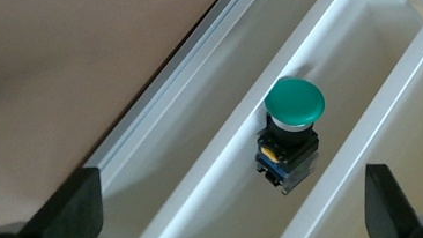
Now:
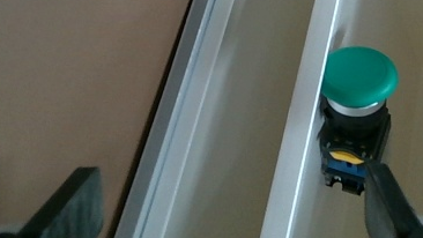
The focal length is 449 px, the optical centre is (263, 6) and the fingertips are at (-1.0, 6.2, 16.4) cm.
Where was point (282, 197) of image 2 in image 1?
[208, 159]
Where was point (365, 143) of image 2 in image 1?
[286, 151]
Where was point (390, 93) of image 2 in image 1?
[312, 121]
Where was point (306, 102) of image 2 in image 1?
[249, 104]
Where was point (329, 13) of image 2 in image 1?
[294, 48]
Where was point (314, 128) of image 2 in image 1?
[252, 125]
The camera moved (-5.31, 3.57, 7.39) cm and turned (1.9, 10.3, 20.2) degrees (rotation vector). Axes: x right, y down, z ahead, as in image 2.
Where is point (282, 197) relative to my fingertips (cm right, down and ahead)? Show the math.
Same point in image 1: (208, 159)
Lens distortion: small
Without the rotation = (208, 159) rotated by (-1.9, -10.3, -20.2) degrees = (186, 205)
Shift in x = 186 - 282 = -96 px
Pixels from centre = 186 - 263 = -77 px
Depth = (focal length * move right - pixels from centre * move ahead) / shift = (449 * (-5.31) - (-77) * 7.39) / (-96) = (-2384.19 - (-569.03)) / (-96) = -1815.16 / (-96) = 18.9 cm
Right of the camera = (x - centre x) * depth / focal length = (282 - 263) * 18.9 / 449 = 0.8 cm
Down from the camera = (y - centre y) * depth / focal length = (197 - 6) * 18.9 / 449 = 8.0 cm
Offset = (right, down, depth) - fingertips = (0.8, 8.0, 18.9) - (-1.0, 6.2, 16.4) = (1.8, 1.8, 2.5) cm
Between the fingers? no
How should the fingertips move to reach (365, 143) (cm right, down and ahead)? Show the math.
Same point in image 1: (286, 151)
Lens distortion: small
Without the rotation = (286, 151) rotated by (-1.9, -10.3, -20.2) degrees = (258, 164)
Shift in x = 258 - 365 = -107 px
Pixels from centre = 258 - 263 = -5 px
Depth = (focal length * move right - pixels from centre * move ahead) / shift = (449 * (-5.31) - (-5) * 7.39) / (-107) = (-2384.19 - (-36.95)) / (-107) = -2347.24 / (-107) = 21.9 cm
Right of the camera = (x - centre x) * depth / focal length = (365 - 263) * 21.9 / 449 = 5.0 cm
Down from the camera = (y - centre y) * depth / focal length = (143 - 6) * 21.9 / 449 = 6.7 cm
Offset = (right, down, depth) - fingertips = (5.0, 6.7, 21.9) - (-1.0, 6.2, 16.4) = (6.0, 0.5, 5.5) cm
Between the fingers? no
